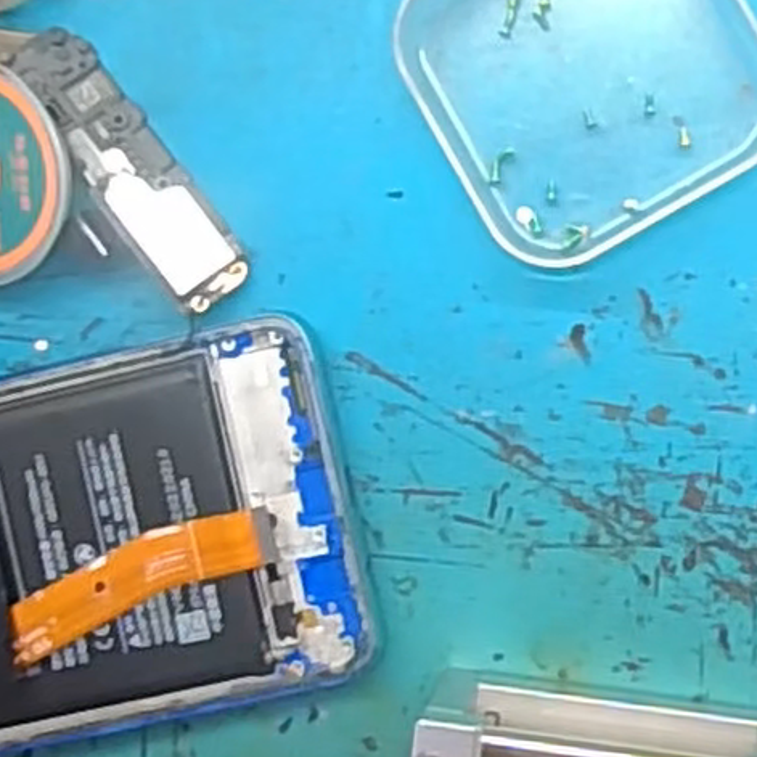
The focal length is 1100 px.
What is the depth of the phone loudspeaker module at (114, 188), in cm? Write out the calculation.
Edges: (24, 35), (223, 301)
True span ≈ 6.9 cm
Span in the image = sqrt((223 - 24)^2 + (301 - 35)^2) = 332 px
Distance from the camera = focal length * true span / span in the image = 1100 * 6.9 / 332 = 22.9 cm
